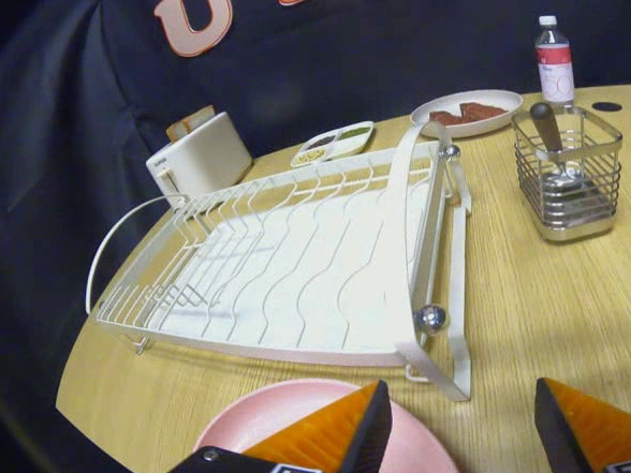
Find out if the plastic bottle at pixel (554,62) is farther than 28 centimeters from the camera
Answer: yes
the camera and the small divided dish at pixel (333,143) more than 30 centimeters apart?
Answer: yes
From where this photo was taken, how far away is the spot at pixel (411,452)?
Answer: 15.8 centimeters
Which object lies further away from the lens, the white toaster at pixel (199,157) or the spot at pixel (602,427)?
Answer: the white toaster at pixel (199,157)
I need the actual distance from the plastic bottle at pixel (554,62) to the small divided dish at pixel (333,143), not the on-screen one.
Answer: 40.8 centimeters
